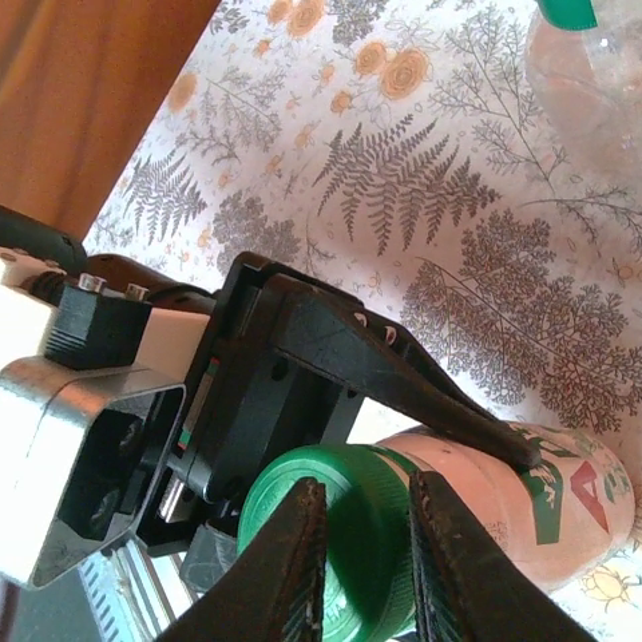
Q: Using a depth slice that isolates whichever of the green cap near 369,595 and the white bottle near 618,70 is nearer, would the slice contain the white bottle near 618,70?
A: no
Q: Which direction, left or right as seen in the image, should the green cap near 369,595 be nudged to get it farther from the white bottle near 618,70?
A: left
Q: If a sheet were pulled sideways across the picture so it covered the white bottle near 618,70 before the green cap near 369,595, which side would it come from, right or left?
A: right
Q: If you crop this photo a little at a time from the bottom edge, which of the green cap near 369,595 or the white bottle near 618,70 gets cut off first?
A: the green cap
